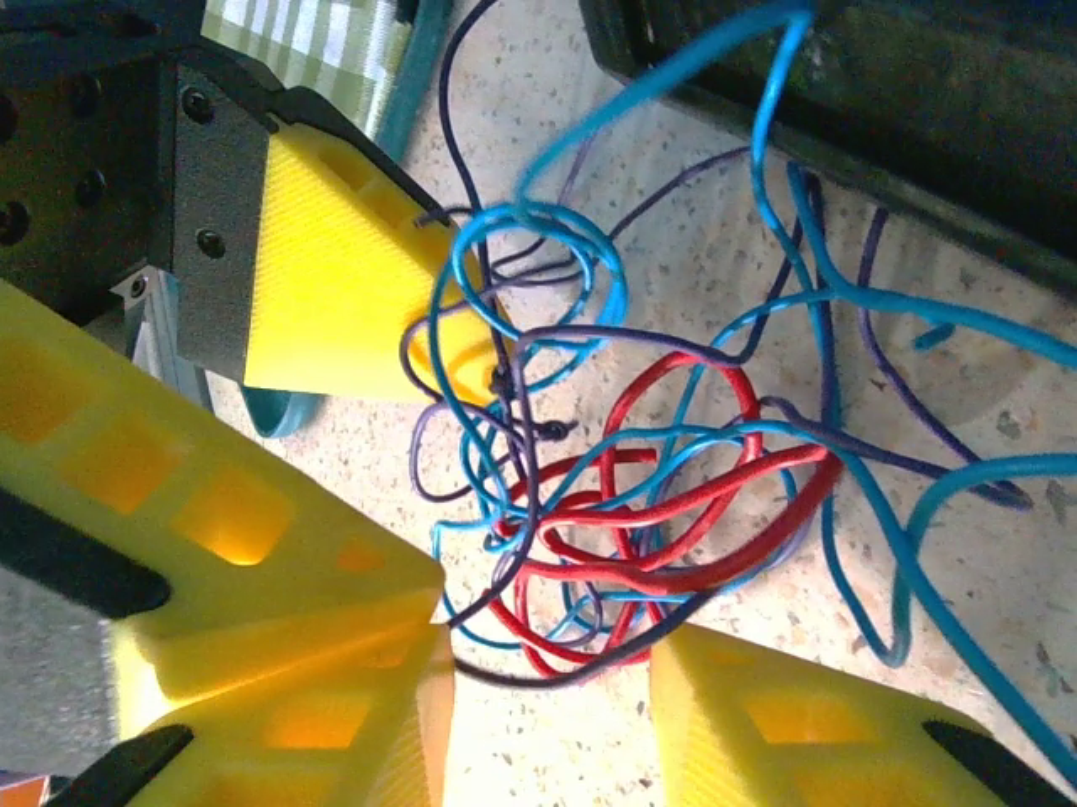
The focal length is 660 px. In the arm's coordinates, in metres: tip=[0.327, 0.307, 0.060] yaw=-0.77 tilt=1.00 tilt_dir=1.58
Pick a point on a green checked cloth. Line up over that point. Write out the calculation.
Green checked cloth: at (308, 51)
Going straight down, the gripper lands at: (550, 654)
Gap right in the picture ≈ -0.213 m
Gap up in the picture ≈ 0.249 m
Picture right, in the arm's axes = (cos(yaw), sin(yaw)) = (cos(-0.77), sin(-0.77)) = (0.718, -0.696)
Picture up, in the arm's axes = (-sin(yaw), cos(yaw)) = (0.696, 0.718)
Move = gap right · picture right + gap up · picture up = -0.213 · (0.718, -0.696) + 0.249 · (0.696, 0.718) = (0.020, 0.327) m
Goal = tip + move = (0.327, 0.307) + (0.020, 0.327) = (0.347, 0.634) m
Distance to move = √(0.020² + 0.327²) = 0.328 m
Already lined up (within 0.02 m)? 0.328 ≥ 0.02, so no
